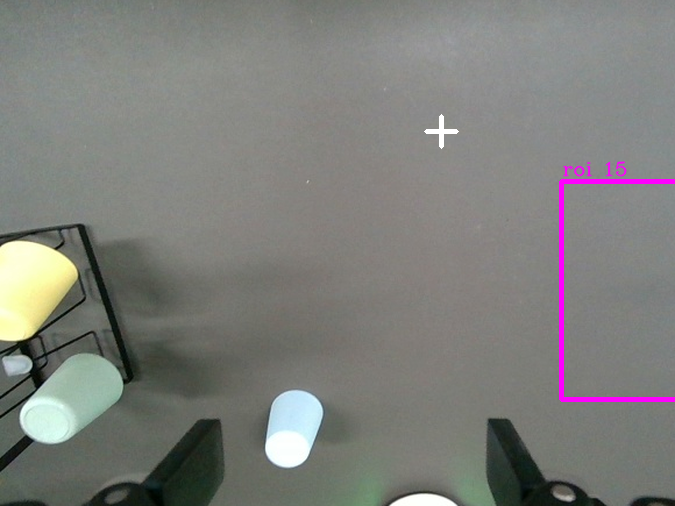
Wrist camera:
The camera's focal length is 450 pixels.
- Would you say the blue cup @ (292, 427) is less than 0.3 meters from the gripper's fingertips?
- no
